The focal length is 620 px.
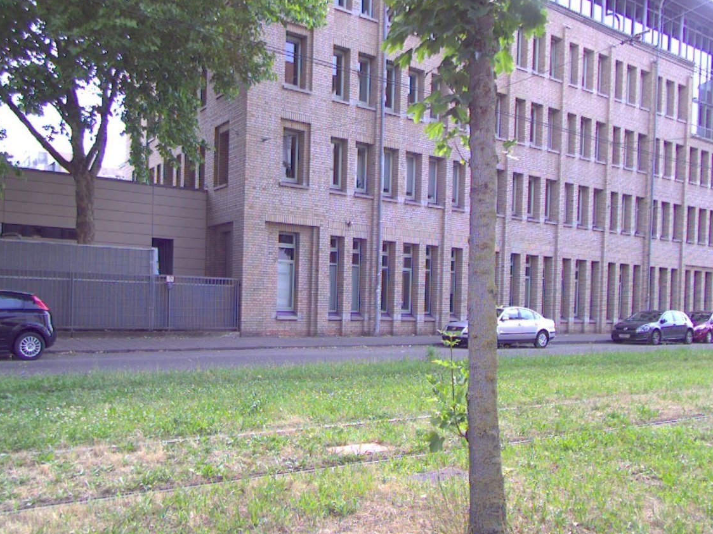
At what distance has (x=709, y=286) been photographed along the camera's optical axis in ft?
134

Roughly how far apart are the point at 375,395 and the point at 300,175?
14.9m

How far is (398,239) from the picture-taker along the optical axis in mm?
25368

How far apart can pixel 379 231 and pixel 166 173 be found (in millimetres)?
10151

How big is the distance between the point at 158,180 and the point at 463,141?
85.7 ft

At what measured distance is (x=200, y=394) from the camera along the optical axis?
775cm

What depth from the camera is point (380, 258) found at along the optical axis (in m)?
29.9

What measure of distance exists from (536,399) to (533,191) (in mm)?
23093

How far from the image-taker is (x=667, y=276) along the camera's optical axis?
125 feet

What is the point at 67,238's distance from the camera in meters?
20.4

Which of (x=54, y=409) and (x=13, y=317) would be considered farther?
(x=13, y=317)

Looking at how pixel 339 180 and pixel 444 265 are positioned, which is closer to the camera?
pixel 339 180

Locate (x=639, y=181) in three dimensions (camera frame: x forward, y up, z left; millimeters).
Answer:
(36098, 4389, -15227)

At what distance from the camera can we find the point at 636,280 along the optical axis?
35.8m

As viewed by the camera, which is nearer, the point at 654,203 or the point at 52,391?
the point at 52,391

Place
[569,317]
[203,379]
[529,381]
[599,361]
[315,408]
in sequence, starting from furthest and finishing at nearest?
1. [569,317]
2. [599,361]
3. [529,381]
4. [203,379]
5. [315,408]

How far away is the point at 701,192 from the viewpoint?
39771 millimetres

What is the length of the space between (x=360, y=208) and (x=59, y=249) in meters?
11.1

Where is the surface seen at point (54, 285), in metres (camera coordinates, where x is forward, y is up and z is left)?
(17.41, -0.49, 8.81)

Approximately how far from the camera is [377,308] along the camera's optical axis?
81.2 feet

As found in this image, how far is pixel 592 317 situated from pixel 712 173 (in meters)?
14.2

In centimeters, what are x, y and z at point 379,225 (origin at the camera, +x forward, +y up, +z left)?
(2482, 156, -83)

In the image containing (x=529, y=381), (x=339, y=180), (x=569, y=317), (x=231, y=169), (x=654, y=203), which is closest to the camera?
(x=529, y=381)
